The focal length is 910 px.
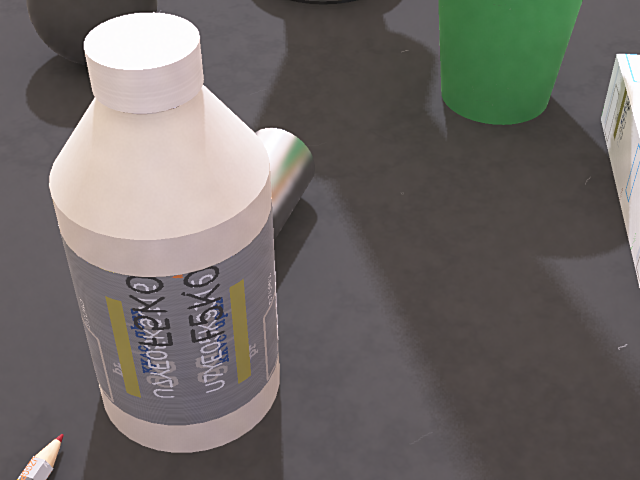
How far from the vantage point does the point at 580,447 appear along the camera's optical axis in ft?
1.008

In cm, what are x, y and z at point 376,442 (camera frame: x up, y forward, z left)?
(-6.9, 30.9, -1.9)

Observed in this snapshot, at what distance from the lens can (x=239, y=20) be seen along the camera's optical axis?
0.531m

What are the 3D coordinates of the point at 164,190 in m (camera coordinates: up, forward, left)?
(0.013, 0.242, 0.041)

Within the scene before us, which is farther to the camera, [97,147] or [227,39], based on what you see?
[227,39]

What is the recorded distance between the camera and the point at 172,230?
243mm

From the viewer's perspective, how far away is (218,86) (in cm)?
47.8

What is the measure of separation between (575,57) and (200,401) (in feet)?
1.030

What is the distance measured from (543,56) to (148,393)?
249mm

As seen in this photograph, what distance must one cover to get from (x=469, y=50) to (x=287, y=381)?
18.9 cm

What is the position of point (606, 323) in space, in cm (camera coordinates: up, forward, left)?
(-3.2, 35.0, -11.0)

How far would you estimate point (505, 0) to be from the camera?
0.399m

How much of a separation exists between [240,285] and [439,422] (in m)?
0.094

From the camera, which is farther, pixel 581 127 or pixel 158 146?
pixel 581 127

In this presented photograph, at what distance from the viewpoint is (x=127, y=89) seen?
0.232m

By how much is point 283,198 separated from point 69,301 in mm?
94

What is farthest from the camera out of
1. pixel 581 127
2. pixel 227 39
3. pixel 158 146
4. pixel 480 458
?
pixel 227 39

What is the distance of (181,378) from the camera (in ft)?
0.921

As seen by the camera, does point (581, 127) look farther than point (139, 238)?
Yes

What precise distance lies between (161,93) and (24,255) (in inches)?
6.82

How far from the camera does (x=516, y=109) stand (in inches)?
17.49

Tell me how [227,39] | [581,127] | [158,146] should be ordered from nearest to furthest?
1. [158,146]
2. [581,127]
3. [227,39]

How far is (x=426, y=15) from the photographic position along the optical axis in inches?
21.09
